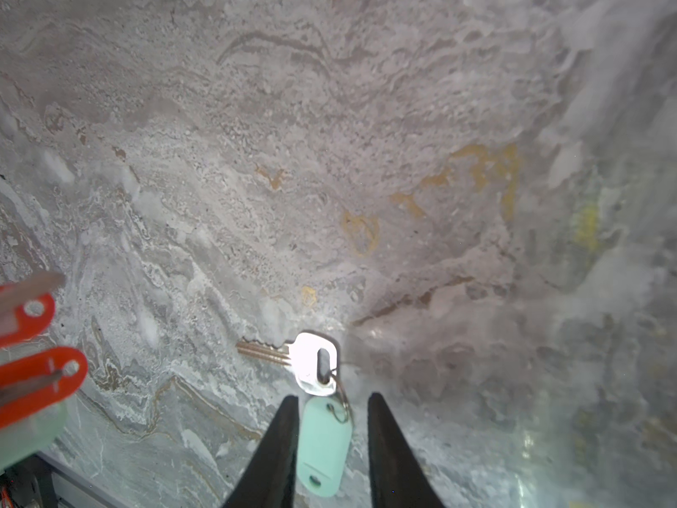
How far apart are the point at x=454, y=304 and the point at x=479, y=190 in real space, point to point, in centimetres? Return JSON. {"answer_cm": 3.5}
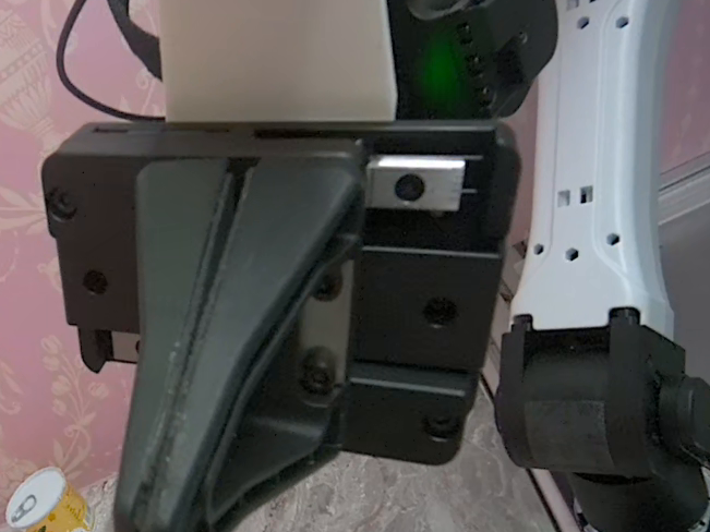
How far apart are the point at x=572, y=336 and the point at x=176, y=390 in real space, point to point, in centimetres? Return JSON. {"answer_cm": 34.8}
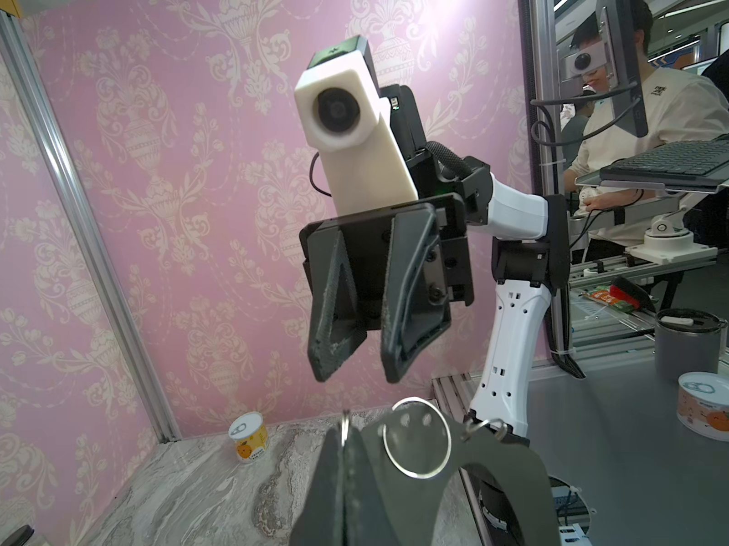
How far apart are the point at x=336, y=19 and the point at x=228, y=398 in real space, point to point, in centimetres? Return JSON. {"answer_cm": 85.9}
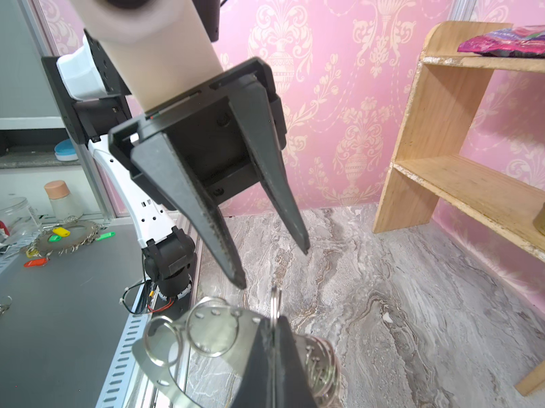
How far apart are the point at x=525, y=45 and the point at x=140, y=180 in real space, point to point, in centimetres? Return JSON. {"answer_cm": 49.8}
